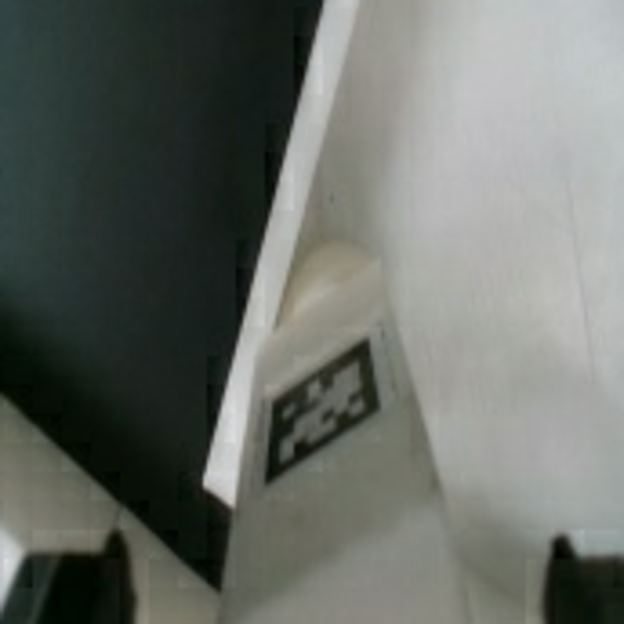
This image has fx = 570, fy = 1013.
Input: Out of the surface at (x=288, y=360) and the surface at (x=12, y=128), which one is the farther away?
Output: the surface at (x=12, y=128)
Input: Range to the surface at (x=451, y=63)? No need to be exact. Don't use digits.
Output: fifteen centimetres
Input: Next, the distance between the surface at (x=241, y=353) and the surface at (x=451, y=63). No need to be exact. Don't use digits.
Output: seven centimetres
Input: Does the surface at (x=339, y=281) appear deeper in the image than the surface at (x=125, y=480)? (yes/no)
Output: no
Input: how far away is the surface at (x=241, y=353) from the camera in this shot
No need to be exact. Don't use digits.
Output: thirteen centimetres
